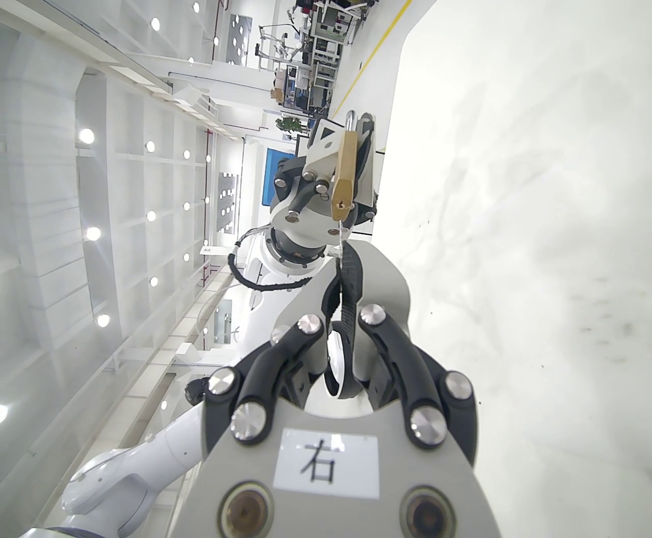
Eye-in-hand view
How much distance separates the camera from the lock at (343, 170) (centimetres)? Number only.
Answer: 13.0
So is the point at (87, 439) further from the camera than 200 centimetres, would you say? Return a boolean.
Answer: true
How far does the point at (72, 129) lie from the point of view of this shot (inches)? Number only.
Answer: 111.6
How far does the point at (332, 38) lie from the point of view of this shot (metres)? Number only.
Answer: 4.283
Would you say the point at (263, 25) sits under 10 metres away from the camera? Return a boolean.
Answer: true
